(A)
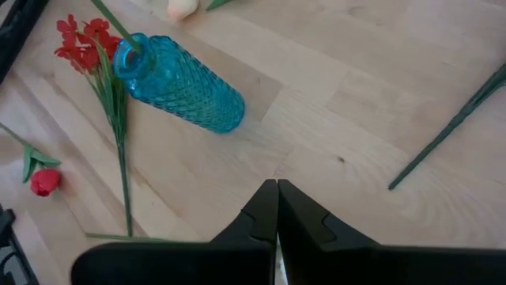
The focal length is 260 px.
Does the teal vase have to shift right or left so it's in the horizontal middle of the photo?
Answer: Right
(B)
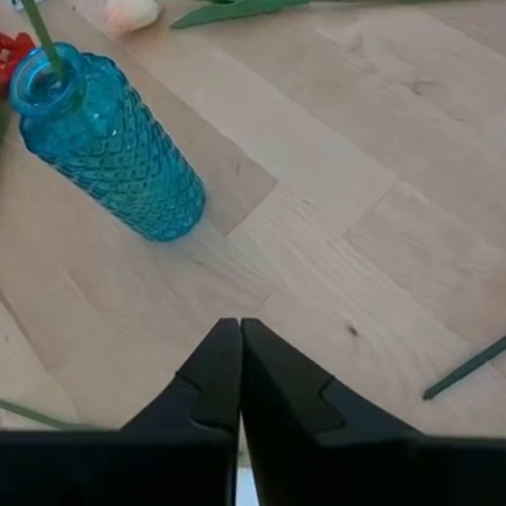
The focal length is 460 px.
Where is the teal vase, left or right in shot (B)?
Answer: Left
